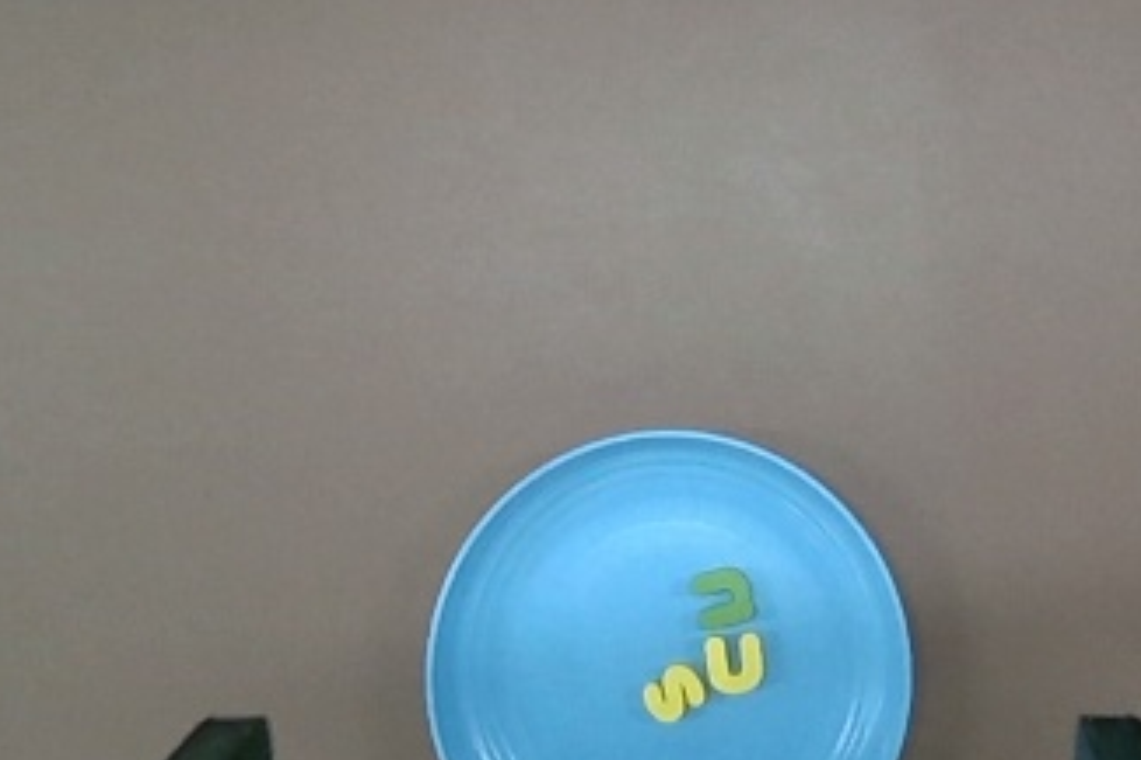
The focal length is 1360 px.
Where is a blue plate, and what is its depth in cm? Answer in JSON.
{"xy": [670, 681], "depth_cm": 56.7}
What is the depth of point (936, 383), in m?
0.590
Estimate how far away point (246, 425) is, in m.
0.590
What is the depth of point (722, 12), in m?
0.608
